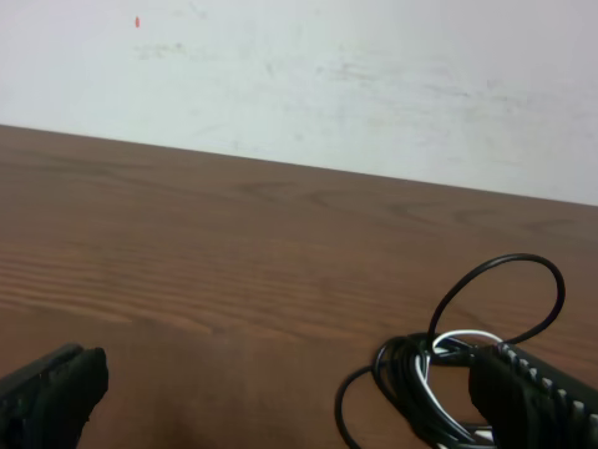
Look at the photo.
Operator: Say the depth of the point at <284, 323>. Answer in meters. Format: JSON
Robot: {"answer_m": 0.34}
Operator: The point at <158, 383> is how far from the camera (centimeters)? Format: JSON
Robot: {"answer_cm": 27}
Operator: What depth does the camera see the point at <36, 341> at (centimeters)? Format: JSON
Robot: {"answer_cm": 28}
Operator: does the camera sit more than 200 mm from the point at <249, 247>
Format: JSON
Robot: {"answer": true}
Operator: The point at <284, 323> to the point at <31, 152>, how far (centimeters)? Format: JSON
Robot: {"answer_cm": 43}
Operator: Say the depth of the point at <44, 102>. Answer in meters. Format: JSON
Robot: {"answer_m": 0.56}
